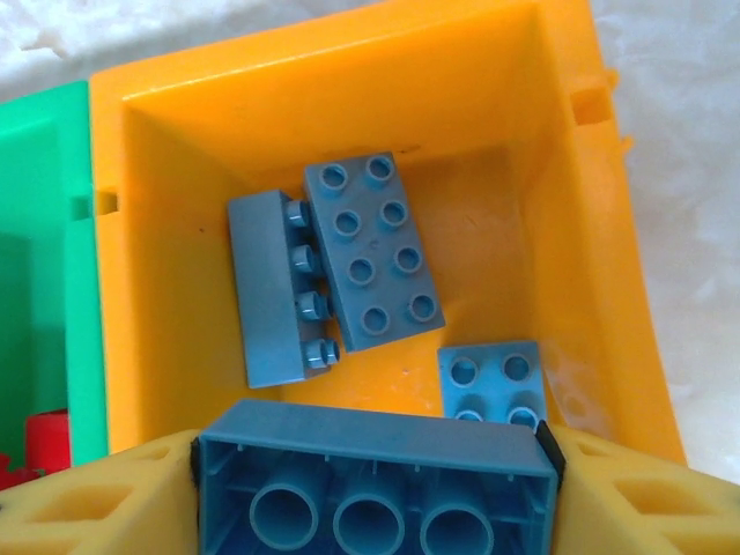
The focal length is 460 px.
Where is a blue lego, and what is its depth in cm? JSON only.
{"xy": [384, 295], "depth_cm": 14.7}
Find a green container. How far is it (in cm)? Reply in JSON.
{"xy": [50, 294], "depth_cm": 20.6}
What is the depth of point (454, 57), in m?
0.117
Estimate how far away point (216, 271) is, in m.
0.141
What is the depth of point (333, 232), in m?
0.149
